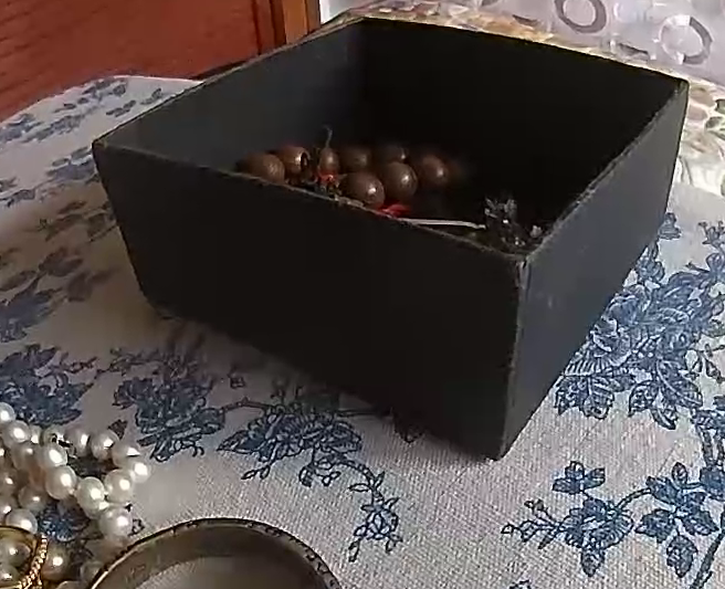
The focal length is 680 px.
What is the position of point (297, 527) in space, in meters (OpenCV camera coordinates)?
(-0.014, 0.050, 0.141)

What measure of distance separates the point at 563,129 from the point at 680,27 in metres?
1.885

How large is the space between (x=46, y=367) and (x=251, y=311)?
0.230ft

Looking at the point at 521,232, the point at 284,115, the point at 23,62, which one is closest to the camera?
the point at 521,232

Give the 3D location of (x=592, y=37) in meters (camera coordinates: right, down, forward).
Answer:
(0.679, -0.814, 1.898)

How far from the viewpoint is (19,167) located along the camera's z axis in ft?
1.059

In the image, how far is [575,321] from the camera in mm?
161

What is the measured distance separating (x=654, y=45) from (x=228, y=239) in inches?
79.05

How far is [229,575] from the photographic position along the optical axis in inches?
5.21

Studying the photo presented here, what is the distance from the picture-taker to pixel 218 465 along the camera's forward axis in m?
0.157

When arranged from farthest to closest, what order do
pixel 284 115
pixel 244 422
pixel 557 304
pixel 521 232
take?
1. pixel 284 115
2. pixel 521 232
3. pixel 244 422
4. pixel 557 304

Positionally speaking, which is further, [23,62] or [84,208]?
[23,62]

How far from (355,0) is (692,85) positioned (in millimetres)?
1412

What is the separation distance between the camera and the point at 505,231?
0.634 ft

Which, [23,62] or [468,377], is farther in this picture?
[23,62]

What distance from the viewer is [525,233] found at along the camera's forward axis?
195 millimetres

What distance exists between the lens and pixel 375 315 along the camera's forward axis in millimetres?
146

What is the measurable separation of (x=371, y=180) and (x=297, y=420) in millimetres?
73

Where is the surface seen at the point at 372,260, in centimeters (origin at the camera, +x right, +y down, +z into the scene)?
(0.2, -0.7, 13.6)

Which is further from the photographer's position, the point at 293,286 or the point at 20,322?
the point at 20,322

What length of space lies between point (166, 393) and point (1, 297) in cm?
9.7

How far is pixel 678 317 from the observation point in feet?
0.618

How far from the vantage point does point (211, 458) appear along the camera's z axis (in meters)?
0.159
